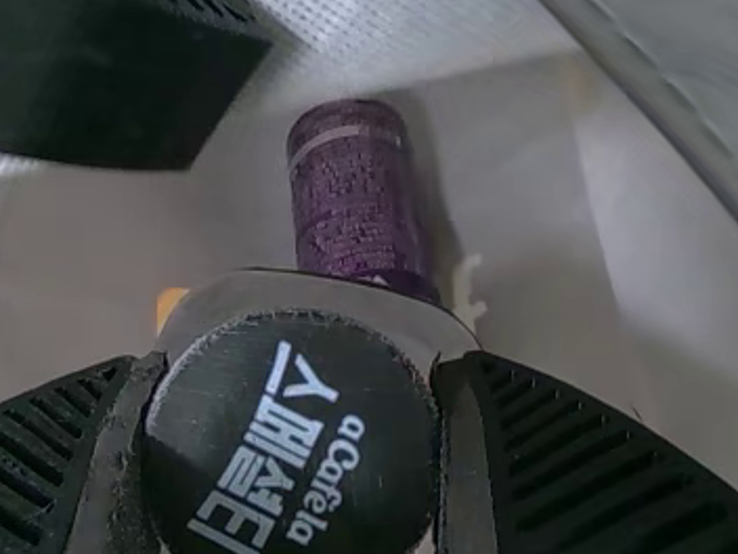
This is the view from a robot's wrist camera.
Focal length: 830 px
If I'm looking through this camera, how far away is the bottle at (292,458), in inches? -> About 3.9 in.
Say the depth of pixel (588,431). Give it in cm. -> I'd estimate 9.8 cm.
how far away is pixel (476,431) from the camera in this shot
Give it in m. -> Looks like 0.098 m.
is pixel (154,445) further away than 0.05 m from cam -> yes
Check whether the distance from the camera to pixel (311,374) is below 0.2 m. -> yes
